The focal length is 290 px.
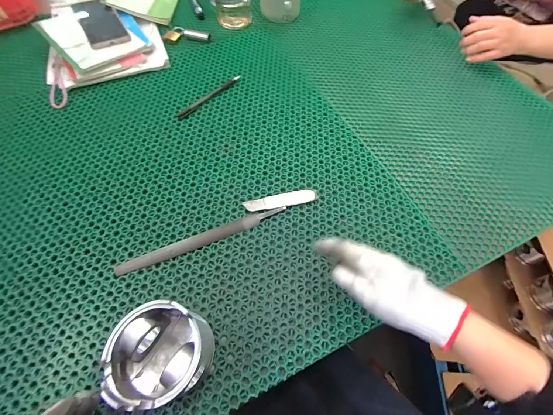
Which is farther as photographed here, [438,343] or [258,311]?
[258,311]

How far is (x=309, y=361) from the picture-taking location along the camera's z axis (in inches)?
13.95

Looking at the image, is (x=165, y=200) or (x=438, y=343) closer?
(x=438, y=343)

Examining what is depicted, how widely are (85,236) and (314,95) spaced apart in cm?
45.3

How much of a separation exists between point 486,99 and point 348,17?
36.8 cm

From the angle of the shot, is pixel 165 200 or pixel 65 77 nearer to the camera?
pixel 165 200

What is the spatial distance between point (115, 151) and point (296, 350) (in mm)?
421

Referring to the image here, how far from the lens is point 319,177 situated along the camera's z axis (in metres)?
0.472

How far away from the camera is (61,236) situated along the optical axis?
41.8 cm

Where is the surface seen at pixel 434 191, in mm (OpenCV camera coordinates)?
(258, -27, 464)

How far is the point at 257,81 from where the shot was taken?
0.581 meters

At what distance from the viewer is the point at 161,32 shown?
64.5 centimetres

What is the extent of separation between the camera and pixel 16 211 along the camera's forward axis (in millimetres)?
441

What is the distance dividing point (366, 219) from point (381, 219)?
0.024 meters

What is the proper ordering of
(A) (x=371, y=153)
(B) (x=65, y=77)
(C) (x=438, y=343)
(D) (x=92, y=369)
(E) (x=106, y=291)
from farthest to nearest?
1. (B) (x=65, y=77)
2. (A) (x=371, y=153)
3. (E) (x=106, y=291)
4. (D) (x=92, y=369)
5. (C) (x=438, y=343)

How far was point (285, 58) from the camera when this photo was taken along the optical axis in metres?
0.616

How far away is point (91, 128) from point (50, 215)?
0.173 m

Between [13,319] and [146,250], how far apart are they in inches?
6.26

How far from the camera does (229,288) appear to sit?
39.1cm

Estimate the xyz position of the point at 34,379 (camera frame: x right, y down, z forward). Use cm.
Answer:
(-26.3, 18.7, 33.9)

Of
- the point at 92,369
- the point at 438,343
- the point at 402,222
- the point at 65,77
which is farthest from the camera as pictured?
the point at 65,77

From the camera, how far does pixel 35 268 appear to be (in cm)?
39.5

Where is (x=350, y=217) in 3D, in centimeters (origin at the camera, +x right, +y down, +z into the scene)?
(11.2, 1.4, 43.8)
